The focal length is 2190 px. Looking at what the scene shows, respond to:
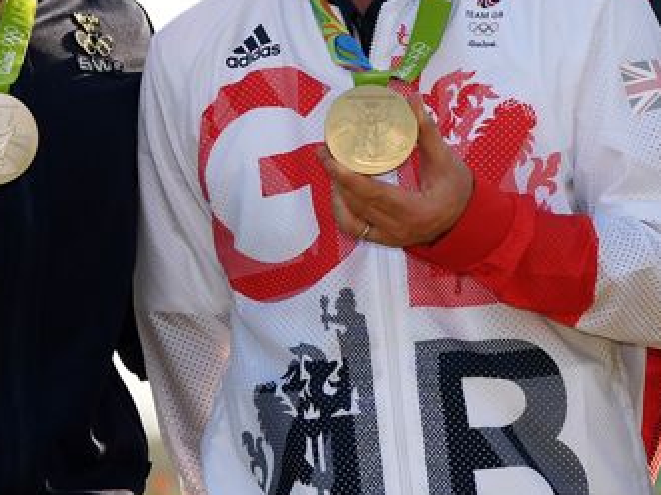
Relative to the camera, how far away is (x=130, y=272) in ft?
15.9

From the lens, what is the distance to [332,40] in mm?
4483

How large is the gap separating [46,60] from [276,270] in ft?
2.77

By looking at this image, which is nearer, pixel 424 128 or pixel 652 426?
pixel 424 128

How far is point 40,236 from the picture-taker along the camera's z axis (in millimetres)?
4722

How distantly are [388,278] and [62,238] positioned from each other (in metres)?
0.83

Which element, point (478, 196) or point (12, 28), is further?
point (12, 28)

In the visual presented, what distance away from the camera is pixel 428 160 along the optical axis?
4.02 m

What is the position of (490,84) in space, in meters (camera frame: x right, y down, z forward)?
(0.32, -0.33, 4.38)

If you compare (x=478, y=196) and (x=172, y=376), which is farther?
(x=172, y=376)

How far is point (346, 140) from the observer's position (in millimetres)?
4005

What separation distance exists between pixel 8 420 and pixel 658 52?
1.56 meters

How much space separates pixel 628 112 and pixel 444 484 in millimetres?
820

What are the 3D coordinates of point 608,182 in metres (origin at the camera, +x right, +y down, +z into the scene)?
(0.55, -0.13, 4.34)

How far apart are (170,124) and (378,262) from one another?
678 mm

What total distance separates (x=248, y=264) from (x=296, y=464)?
43cm

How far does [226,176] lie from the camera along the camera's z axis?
179 inches

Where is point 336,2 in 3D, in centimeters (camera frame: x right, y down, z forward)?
(1, -51, 457)

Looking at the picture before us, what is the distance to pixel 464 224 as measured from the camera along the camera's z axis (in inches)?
158

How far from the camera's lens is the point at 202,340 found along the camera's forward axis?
4.80m

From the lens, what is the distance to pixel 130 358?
5.15m
